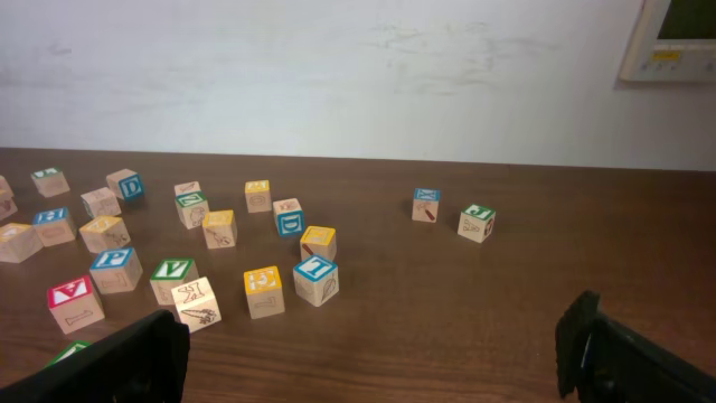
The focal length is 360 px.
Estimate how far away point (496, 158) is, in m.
0.616
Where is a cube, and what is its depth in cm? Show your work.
Pixel: (262, 280)
Opposite edges: (259, 268), (268, 314)
Size in the image = √((268 - 259)² + (314 - 268)²) = 47 px
True size ≈ 4.1 cm
Depth = focal length × true size / size in the image = 360 × 4.1 / 47 = 31.4 cm
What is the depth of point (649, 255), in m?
0.393
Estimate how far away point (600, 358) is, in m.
0.078
